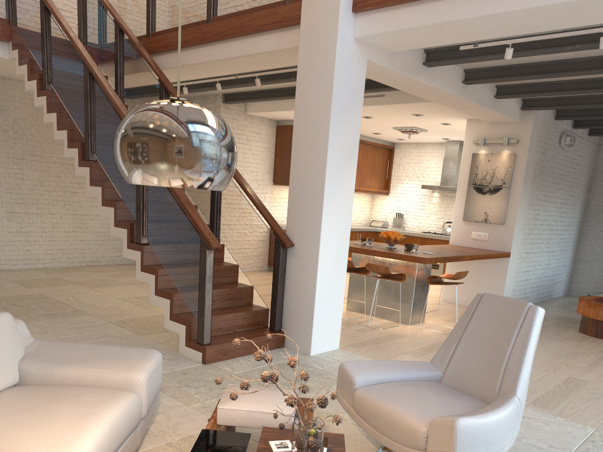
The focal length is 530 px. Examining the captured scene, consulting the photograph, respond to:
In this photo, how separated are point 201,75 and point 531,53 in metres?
3.86

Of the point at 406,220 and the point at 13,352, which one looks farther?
the point at 406,220

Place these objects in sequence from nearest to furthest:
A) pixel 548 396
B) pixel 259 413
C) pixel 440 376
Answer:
pixel 259 413, pixel 440 376, pixel 548 396

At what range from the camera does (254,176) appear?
1008cm

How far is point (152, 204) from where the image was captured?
5086 millimetres

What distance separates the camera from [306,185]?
5.07 m

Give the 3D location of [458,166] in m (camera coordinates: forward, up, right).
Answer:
(11.27, 1.18, 3.20)

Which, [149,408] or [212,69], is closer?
[149,408]

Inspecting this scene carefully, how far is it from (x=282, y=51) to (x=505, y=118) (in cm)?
367

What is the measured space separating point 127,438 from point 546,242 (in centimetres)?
818

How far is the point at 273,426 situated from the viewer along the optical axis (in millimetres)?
2619

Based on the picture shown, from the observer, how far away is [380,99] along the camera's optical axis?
312 inches

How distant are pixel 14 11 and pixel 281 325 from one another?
5112 millimetres

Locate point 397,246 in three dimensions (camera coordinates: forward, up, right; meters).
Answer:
(7.49, -0.29, 1.34)

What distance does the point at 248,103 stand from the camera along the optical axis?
977 centimetres

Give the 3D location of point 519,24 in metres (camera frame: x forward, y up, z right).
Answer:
(4.32, 1.47, 1.63)

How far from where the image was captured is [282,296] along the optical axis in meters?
5.23

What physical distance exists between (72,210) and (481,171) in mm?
6650

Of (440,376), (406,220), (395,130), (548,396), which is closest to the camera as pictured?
(440,376)

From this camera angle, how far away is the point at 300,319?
16.7 feet

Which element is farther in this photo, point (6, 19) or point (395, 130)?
point (395, 130)

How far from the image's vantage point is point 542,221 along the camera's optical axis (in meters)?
8.73

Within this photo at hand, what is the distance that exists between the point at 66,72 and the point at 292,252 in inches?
127
